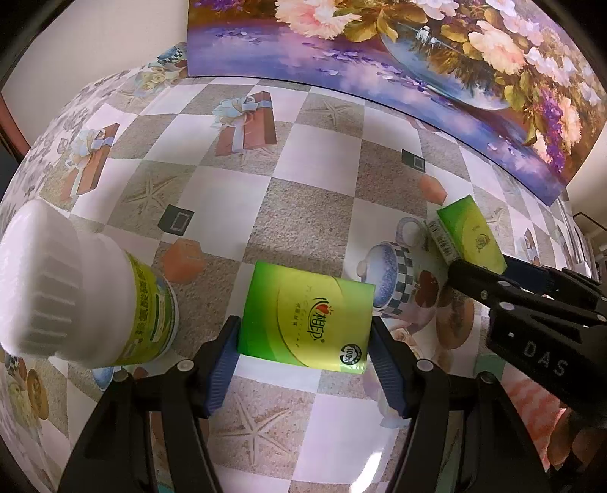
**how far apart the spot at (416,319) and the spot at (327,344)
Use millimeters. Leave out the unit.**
72

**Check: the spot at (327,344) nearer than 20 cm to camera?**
Yep

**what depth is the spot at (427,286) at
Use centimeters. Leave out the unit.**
14.5

